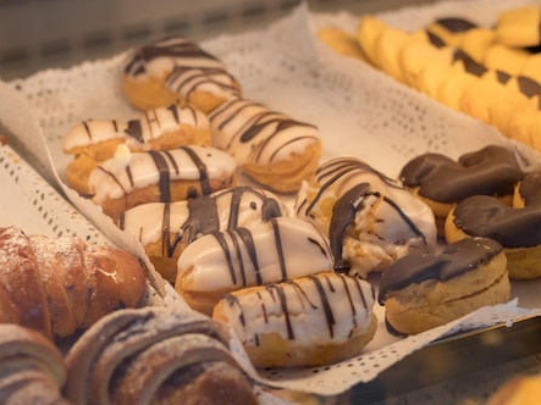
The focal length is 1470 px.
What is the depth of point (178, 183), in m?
0.993
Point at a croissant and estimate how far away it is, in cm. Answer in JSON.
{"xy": [22, 288], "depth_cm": 79.3}
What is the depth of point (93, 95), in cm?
118.1
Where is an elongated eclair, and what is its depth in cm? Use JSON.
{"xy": [196, 221], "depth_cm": 92.4}
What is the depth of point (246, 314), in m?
0.814
